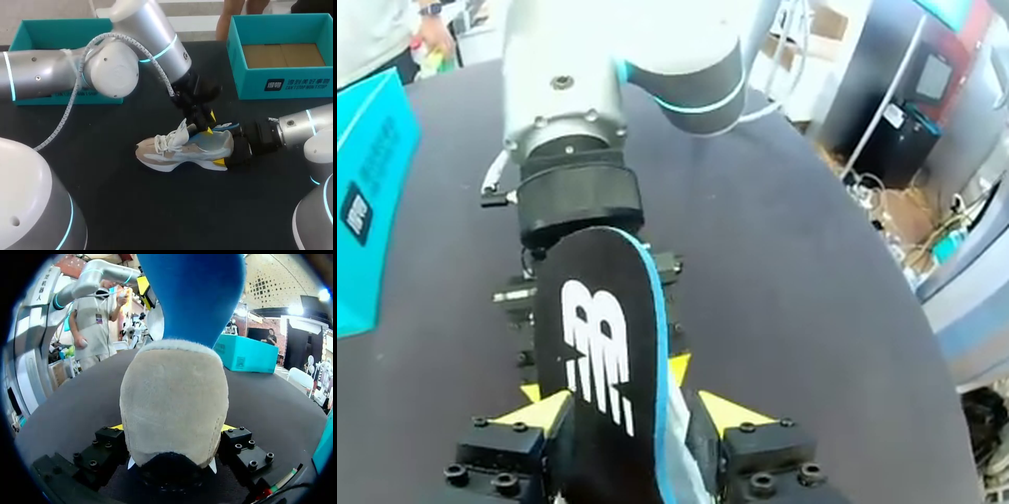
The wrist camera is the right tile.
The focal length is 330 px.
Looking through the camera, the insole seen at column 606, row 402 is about 108 mm away.
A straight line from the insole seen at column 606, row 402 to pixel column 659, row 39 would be 252 mm long.
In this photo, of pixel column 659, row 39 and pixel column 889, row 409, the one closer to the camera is pixel column 659, row 39.
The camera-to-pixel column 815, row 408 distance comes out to 260 mm.
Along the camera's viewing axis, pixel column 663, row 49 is 225 mm out.
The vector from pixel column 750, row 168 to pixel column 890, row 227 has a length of 1685 mm.
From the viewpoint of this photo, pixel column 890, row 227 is 1632 mm away.
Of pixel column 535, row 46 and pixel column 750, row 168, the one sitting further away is pixel column 750, row 168.
